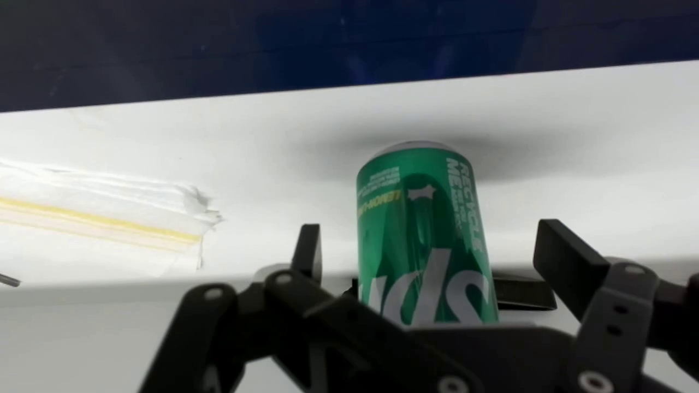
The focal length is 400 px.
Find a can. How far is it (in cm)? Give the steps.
Pixel: (418, 219)
Opposite edges: (358, 236), (483, 231)
Apparent size = sqrt((483 - 358)^2 + (236 - 231)^2) = 125 px
Physical size ≈ 5.3 cm
Distance = focal length * physical size / apparent size = 400 * 5.3 / 125 = 17.0 cm
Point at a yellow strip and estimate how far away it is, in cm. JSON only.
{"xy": [99, 219], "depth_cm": 24.4}
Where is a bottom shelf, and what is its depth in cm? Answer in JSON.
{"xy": [246, 130], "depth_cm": 17.0}
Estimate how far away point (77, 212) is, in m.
0.23
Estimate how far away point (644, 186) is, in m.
0.22
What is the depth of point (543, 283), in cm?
39.8
